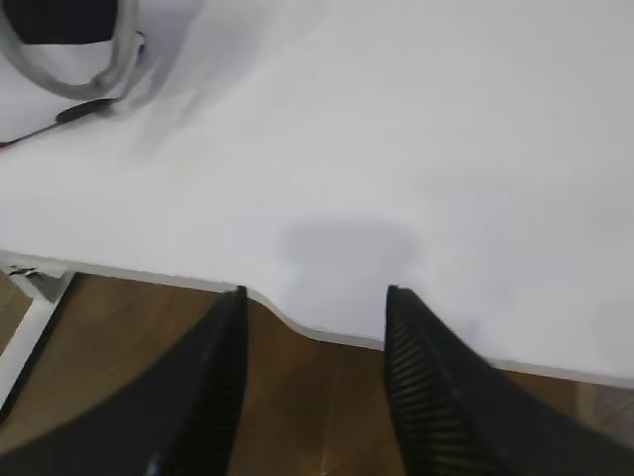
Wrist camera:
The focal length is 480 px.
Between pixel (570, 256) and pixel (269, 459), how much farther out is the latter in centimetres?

64.2

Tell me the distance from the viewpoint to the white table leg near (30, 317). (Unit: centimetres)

118.3

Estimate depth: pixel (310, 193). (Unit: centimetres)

40.1

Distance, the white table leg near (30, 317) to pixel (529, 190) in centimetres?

119.8

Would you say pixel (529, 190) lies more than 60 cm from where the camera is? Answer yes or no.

No.

